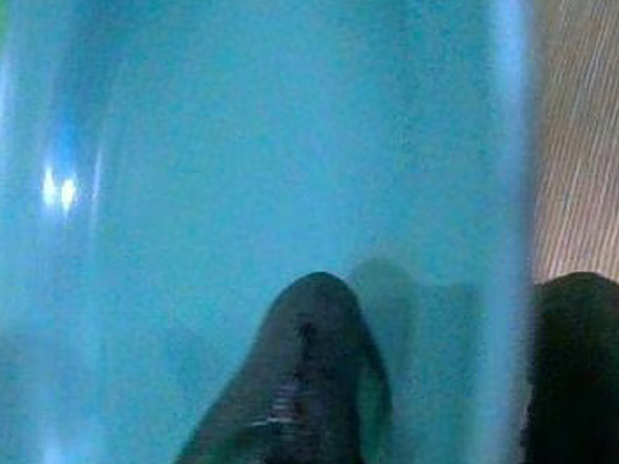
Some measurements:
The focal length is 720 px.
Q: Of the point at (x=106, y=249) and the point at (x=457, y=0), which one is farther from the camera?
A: the point at (x=106, y=249)
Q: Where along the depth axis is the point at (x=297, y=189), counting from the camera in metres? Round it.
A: 0.12 m
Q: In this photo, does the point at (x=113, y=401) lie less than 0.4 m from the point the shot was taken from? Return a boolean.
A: true
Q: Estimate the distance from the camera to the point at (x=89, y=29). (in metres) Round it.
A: 0.21 m
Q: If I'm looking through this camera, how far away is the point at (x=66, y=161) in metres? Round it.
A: 0.22 m
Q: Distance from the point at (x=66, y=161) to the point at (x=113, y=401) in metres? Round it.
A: 0.07 m
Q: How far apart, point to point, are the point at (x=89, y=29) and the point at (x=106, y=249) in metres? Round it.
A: 0.06 m
